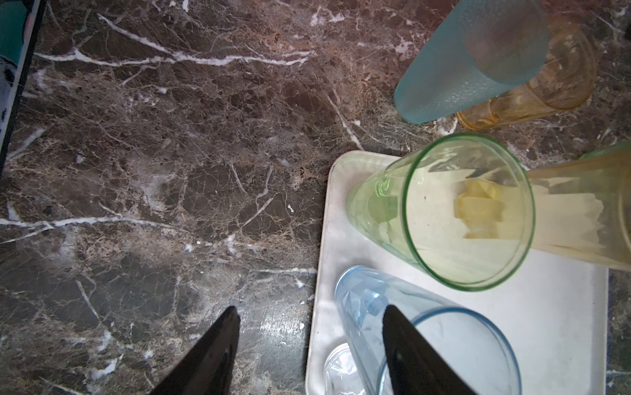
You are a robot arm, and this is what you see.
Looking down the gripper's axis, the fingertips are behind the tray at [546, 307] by 12.8 cm.
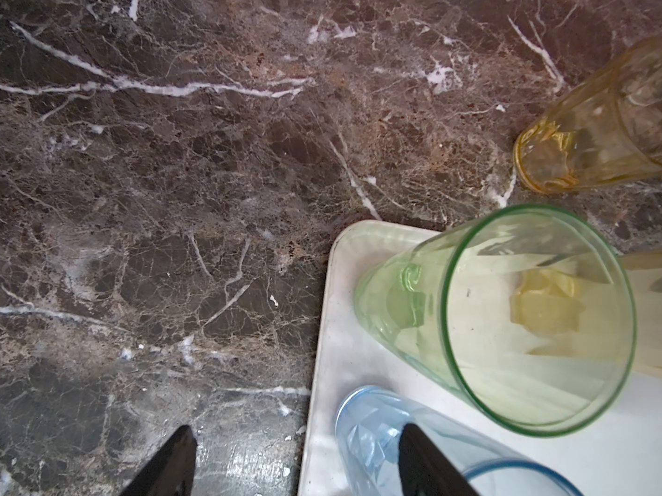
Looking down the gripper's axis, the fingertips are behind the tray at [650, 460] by 10.9 cm.
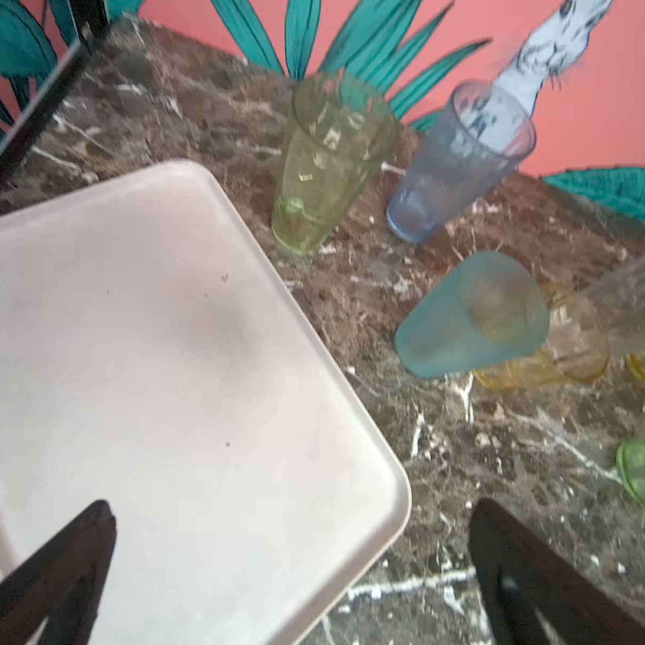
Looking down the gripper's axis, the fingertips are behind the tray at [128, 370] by 18.9 cm.
